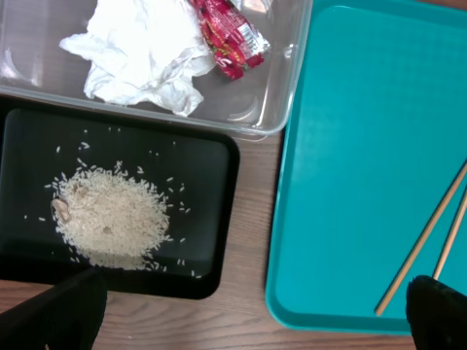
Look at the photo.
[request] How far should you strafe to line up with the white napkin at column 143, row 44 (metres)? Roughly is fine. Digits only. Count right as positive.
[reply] -0.12
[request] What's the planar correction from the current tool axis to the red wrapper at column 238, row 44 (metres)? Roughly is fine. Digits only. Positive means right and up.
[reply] (-0.02, 0.05)
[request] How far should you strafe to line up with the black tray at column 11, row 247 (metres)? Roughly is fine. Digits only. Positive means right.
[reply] -0.28
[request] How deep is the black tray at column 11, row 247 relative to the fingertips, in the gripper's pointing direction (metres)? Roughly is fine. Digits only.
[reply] 0.22
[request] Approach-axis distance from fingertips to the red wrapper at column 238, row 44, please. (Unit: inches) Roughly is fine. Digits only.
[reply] 12
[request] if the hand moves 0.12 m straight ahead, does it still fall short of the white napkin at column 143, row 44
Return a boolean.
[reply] True
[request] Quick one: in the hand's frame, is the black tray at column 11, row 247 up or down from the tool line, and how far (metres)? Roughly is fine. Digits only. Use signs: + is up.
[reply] -0.16
